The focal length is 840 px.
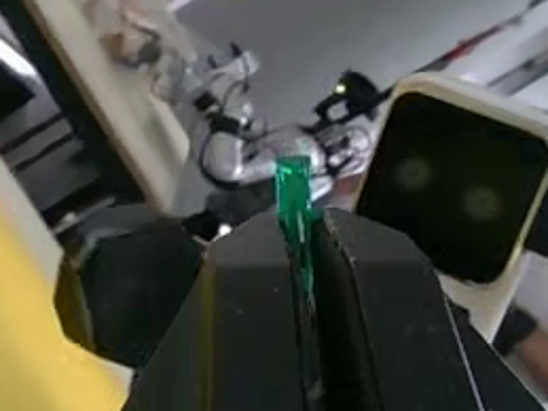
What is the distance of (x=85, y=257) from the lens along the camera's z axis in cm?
17.8

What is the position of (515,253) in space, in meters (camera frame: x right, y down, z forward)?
(0.058, 0.011, 0.208)

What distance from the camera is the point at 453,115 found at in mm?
210

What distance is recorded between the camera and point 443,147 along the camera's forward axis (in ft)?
0.696

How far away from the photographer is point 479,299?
0.214 meters

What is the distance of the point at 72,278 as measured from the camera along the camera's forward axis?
17.7 centimetres

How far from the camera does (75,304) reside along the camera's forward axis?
0.180 m

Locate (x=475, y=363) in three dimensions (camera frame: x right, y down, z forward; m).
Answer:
(0.017, 0.013, 0.073)

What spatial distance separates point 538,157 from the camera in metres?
0.204

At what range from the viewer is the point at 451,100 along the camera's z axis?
0.208m

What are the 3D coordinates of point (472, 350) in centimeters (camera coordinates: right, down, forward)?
(1.7, 1.3, 7.4)

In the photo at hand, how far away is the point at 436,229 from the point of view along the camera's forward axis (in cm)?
21.5
